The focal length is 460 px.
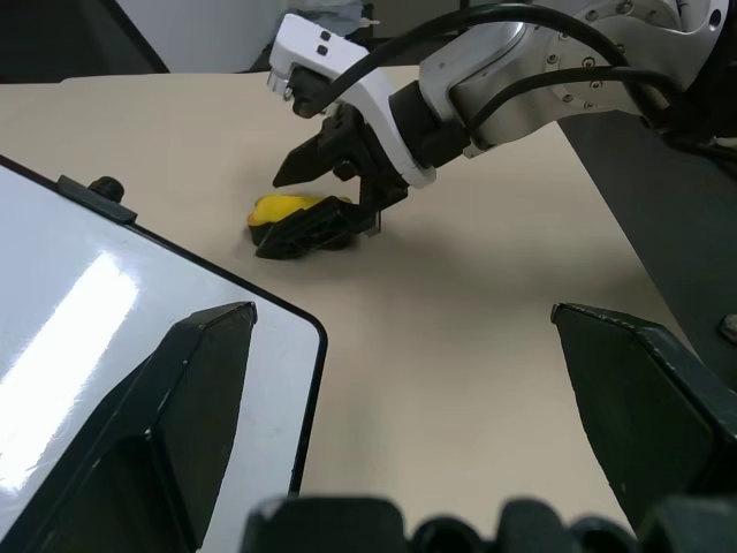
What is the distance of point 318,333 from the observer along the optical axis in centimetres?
23.0

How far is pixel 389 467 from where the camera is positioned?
0.689 ft

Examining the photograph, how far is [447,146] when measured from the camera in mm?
254

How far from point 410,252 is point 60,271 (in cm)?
20.5

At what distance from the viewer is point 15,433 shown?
14.0cm

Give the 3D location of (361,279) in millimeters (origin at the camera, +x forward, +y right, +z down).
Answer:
(299, -5, 1)

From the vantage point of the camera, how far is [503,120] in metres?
0.249

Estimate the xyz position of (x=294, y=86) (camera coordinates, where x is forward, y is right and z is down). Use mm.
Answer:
(237, -39, -100)

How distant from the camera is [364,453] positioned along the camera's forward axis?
0.215 m

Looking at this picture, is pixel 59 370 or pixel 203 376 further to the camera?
pixel 59 370

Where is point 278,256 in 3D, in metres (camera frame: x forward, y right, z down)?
(0.311, -0.062, -0.015)

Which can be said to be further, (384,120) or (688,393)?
(384,120)

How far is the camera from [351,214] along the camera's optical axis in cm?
28.8

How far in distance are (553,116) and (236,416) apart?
0.232 metres

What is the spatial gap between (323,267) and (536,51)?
177 mm

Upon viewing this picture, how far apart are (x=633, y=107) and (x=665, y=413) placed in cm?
22.2

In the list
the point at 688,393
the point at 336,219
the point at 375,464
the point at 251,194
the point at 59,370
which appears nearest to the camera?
the point at 688,393

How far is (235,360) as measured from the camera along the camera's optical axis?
9.0cm

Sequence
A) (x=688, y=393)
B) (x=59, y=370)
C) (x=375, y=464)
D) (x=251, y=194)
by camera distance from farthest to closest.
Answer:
(x=251, y=194), (x=375, y=464), (x=59, y=370), (x=688, y=393)

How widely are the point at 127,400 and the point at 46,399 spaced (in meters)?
0.118

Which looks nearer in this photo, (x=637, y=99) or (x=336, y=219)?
(x=637, y=99)

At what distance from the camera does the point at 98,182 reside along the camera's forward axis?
217 mm

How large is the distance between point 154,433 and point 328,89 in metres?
0.205
